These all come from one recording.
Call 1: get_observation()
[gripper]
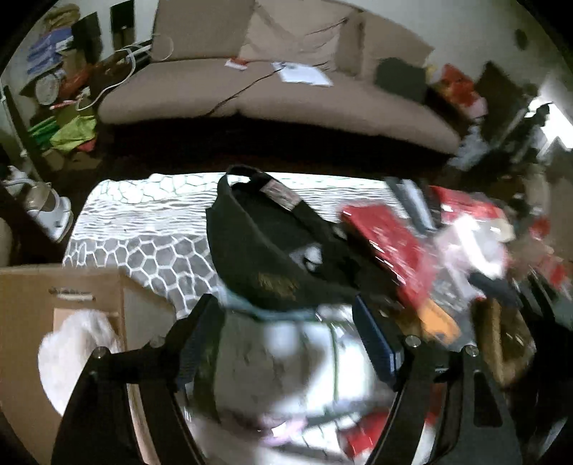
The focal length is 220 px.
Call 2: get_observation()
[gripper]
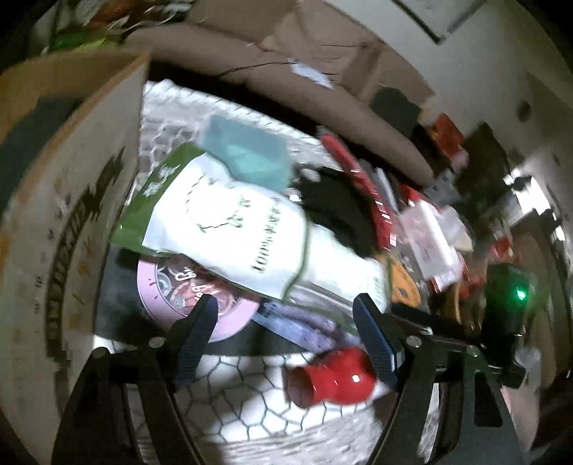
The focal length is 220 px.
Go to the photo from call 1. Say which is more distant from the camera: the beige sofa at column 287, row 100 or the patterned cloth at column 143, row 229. The beige sofa
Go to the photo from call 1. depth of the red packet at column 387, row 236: Approximately 0.30 meters
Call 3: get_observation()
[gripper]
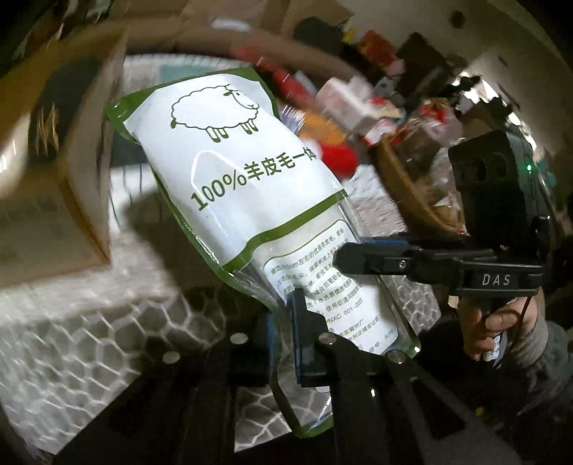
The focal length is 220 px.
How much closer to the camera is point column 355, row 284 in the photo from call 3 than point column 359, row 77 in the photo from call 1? 0.82 meters
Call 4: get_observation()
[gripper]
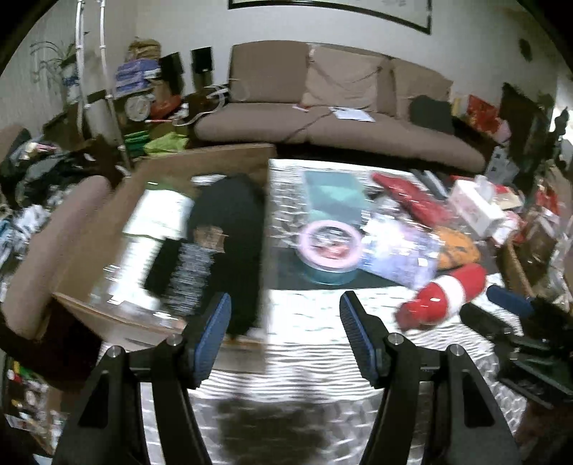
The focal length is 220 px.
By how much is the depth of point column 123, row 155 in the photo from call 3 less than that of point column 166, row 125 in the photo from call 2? 0.04 meters
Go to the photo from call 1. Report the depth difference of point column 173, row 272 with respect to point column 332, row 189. Approximately -0.14 meters
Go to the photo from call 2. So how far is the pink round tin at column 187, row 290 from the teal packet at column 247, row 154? Approximately 0.25 meters
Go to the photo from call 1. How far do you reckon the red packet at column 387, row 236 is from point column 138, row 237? Approximately 0.39 meters
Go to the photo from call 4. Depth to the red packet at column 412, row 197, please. Approximately 0.43 meters
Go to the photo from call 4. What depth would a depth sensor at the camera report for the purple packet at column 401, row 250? Approximately 0.36 meters
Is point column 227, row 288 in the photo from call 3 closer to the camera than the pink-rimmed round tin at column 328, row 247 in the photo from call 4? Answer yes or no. Yes
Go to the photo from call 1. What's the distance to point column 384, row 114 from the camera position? Approximately 0.76 meters
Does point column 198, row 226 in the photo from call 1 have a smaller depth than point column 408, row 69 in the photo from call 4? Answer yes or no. Yes
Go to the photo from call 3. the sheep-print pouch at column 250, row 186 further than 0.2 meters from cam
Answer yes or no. No
